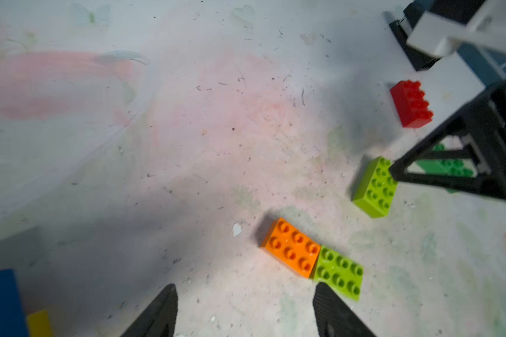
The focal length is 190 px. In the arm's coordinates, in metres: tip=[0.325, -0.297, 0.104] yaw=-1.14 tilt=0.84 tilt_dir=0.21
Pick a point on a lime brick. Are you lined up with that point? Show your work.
Lime brick: pixel (374, 193)
Where the gripper would land if lowered vertically: (222, 268)
Error right in the picture ≈ 0.161 m
Error up in the picture ≈ 0.068 m
Picture right, in the arm's axes = (cos(yaw), sin(yaw)) = (cos(-1.14), sin(-1.14)) = (0.418, -0.909)
Picture up, in the arm's axes = (-sin(yaw), cos(yaw)) = (0.909, 0.418)
Move = error right · picture right + error up · picture up = 0.161 · (0.418, -0.909) + 0.068 · (0.909, 0.418) = (0.129, -0.118) m
New position = tip + move = (0.325, -0.297) + (0.129, -0.118) = (0.454, -0.415) m
Distance to move = √(0.129² + (-0.118)²) = 0.175 m
Lined up (within 0.02 m)? 0.175 ≥ 0.02, so no
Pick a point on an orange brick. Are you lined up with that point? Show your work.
Orange brick: pixel (287, 244)
Where the gripper would land if lowered vertically: (222, 268)
Error right in the picture ≈ 0.056 m
Error up in the picture ≈ 0.019 m
Picture right, in the arm's axes = (cos(yaw), sin(yaw)) = (cos(-1.14), sin(-1.14)) = (0.418, -0.909)
Picture up, in the arm's axes = (-sin(yaw), cos(yaw)) = (0.909, 0.418)
Move = error right · picture right + error up · picture up = 0.056 · (0.418, -0.909) + 0.019 · (0.909, 0.418) = (0.041, -0.043) m
New position = tip + move = (0.325, -0.297) + (0.041, -0.043) = (0.366, -0.340) m
Distance to move = √(0.041² + (-0.043)²) = 0.059 m
Lined up (within 0.02 m)? 0.059 ≥ 0.02, so no
